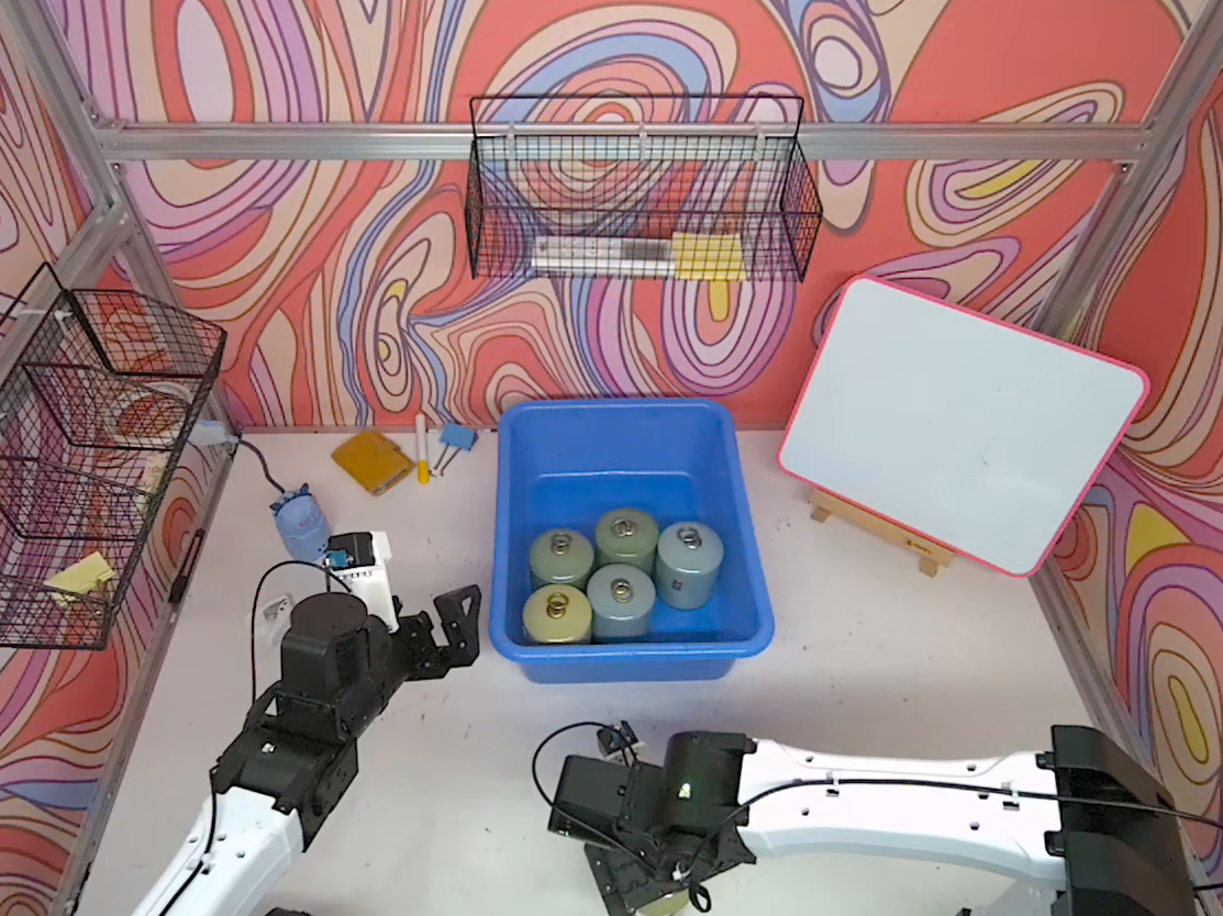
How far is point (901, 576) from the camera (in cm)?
105.8
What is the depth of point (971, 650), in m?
0.998
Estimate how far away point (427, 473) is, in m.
1.170
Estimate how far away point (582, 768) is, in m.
0.595
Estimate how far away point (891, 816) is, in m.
0.468
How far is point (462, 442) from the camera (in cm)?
121.1
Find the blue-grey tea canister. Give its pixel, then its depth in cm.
(621, 598), 92.7 cm
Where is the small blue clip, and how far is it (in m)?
(455, 436), 1.214 m
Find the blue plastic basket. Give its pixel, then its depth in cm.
(559, 465), 114.8 cm
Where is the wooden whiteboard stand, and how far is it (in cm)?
(824, 506), 108.0 cm
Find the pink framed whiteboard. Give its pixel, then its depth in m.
(981, 457), 0.974 m
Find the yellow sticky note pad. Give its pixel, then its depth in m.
(376, 464), 1.175 m
